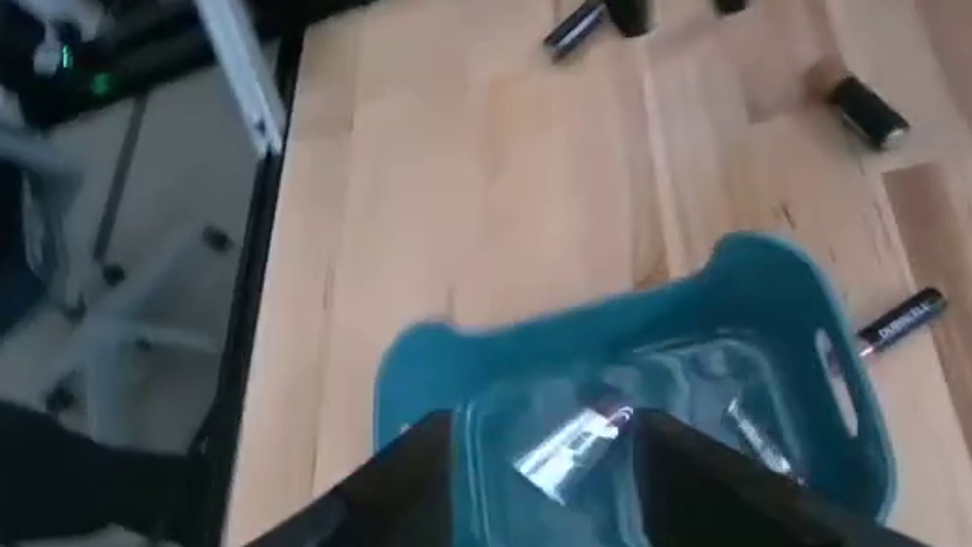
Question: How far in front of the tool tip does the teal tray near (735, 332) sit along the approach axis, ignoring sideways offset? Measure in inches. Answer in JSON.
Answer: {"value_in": 4.7}

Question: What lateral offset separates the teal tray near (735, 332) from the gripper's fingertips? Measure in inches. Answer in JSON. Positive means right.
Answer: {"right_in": 3.2}

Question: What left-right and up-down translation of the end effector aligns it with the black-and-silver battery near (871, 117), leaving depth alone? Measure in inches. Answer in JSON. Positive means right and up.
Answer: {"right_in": 5.6, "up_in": 2.1}

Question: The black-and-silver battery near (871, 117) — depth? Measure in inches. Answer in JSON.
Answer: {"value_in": 9.7}

